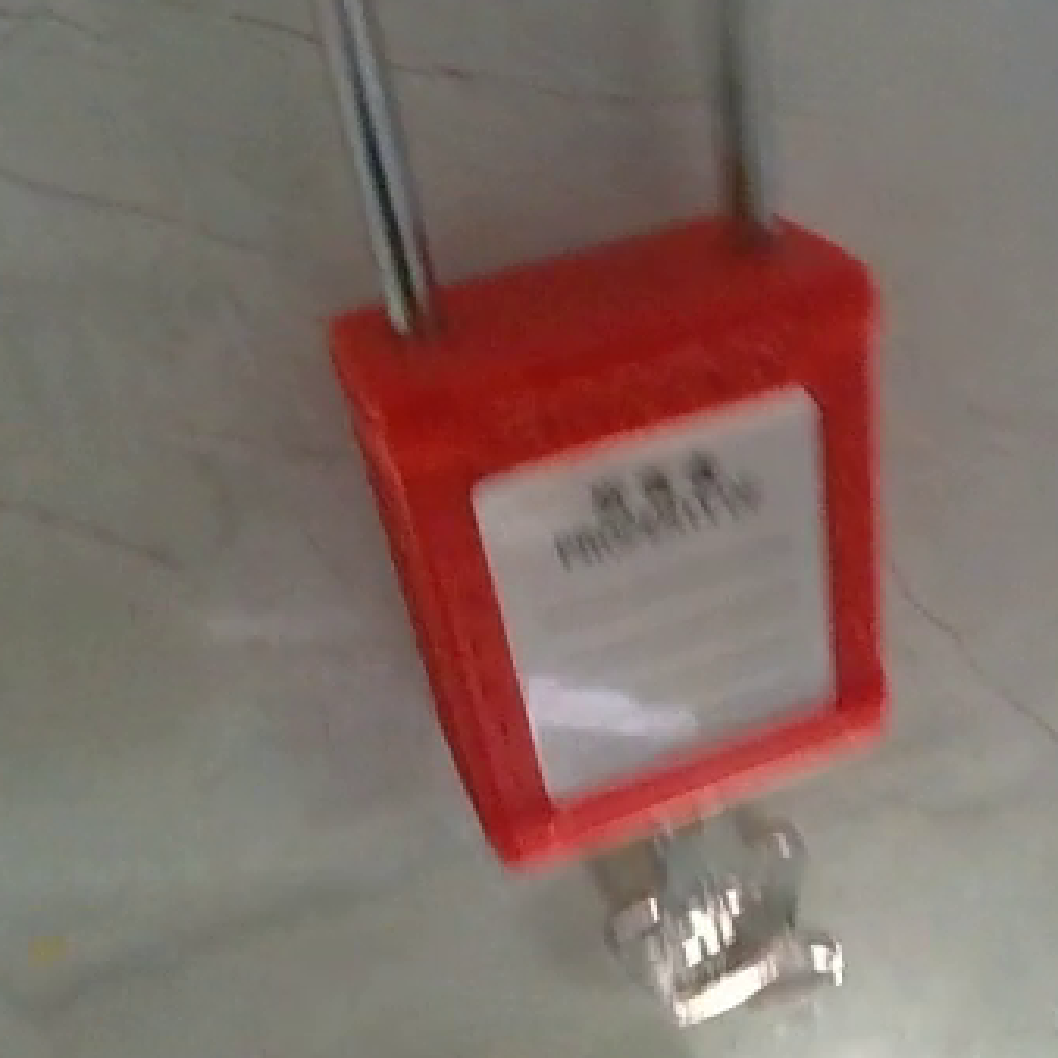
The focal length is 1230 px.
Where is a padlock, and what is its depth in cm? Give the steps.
Pixel: (621, 433)
Edges: (344, 391), (872, 360)
Size in the image = sqrt((872 - 344)**2 + (391 - 360)**2) = 529 px
Actual size ~ 3.9 cm
Distance = focal length * actual size / size in the image = 1230 * 3.9 / 529 = 9.1 cm
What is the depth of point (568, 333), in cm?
8.7
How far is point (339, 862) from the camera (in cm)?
12.5
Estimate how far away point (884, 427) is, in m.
0.122
